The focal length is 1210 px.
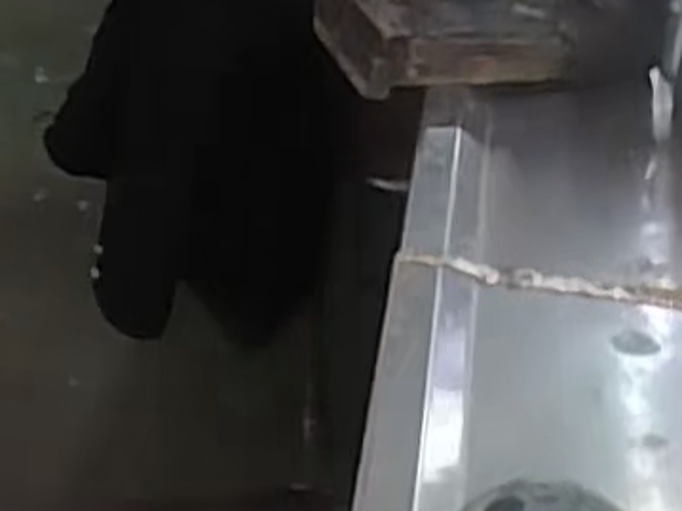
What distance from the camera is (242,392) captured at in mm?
1648

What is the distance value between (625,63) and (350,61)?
193 mm

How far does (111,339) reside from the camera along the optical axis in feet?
5.535

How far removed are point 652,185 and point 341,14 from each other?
22.8 cm

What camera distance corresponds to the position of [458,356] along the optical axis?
0.636 m

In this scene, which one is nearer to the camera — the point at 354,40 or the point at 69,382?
the point at 354,40

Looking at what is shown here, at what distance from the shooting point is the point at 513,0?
88.2 cm

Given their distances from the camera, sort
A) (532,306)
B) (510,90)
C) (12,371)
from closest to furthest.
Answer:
(532,306), (510,90), (12,371)

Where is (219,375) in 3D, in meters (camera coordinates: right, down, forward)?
(-0.163, 0.163, 1.659)

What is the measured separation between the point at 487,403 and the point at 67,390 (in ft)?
3.873

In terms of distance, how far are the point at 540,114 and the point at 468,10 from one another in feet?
0.339

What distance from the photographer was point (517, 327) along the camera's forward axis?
63.2cm

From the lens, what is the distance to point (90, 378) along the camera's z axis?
1.697m

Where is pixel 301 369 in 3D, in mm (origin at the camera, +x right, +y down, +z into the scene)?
(-52, 151, 1612)

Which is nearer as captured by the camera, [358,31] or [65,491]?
[358,31]

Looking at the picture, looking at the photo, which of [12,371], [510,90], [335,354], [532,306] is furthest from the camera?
[12,371]

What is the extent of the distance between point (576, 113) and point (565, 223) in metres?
0.116

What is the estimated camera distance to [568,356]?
62.4 centimetres

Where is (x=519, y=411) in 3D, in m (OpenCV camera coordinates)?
(0.093, 0.081, 0.623)

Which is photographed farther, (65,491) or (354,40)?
(65,491)

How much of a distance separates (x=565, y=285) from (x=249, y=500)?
697 mm

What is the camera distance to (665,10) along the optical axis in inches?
31.44

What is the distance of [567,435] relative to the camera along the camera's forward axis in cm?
61.6
